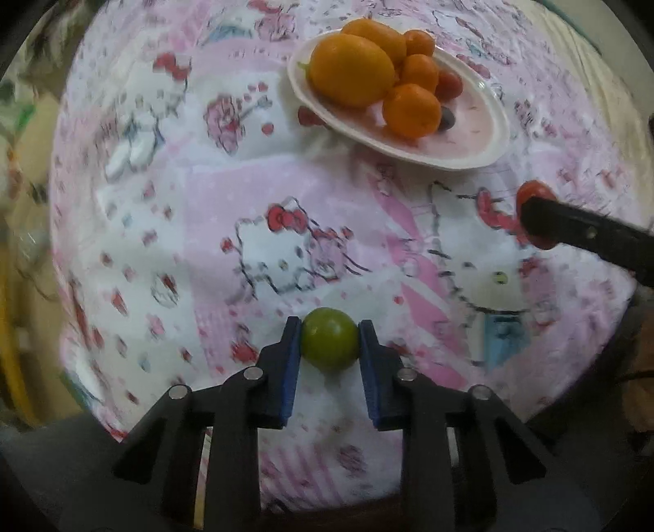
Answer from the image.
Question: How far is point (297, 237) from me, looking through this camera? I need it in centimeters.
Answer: about 14.4 centimeters

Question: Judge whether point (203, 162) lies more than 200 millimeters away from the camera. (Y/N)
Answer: N

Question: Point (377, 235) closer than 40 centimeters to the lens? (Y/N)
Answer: Y

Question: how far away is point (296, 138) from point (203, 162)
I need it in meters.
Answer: about 0.064 meters

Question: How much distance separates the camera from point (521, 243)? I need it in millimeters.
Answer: about 158 millimeters

